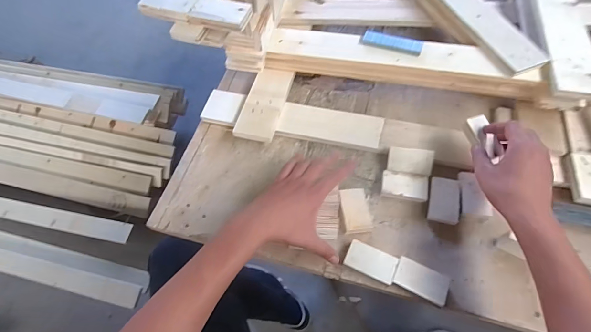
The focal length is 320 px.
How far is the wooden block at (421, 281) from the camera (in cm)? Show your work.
Edge pixels: (395, 269), (447, 294)
Physical size ~ 8.1 cm
Size in the image = sqrt((447 - 395)**2 + (294 - 269)**2) = 58 px
Depth = focal length * physical size / size in the image = 320 * 8.1 / 58 = 44.7 cm
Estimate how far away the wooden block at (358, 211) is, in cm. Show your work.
Edge pixels: (351, 188), (359, 233)
Physical size ~ 7.3 cm
Size in the image = sqrt((359 - 351)**2 + (233 - 188)**2) = 46 px
Depth = focal length * physical size / size in the image = 320 * 7.3 / 46 = 50.8 cm
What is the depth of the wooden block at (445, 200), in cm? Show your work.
Edge pixels: (444, 177), (444, 223)
Physical size ~ 7.3 cm
Size in the image = 223 - 177 = 46 px
Depth = focal length * physical size / size in the image = 320 * 7.3 / 46 = 50.8 cm
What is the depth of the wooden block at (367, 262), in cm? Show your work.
Edge pixels: (347, 250), (395, 272)
Physical size ~ 7.6 cm
Size in the image = sqrt((395 - 347)**2 + (272 - 250)**2) = 53 px
Depth = focal length * physical size / size in the image = 320 * 7.6 / 53 = 45.9 cm
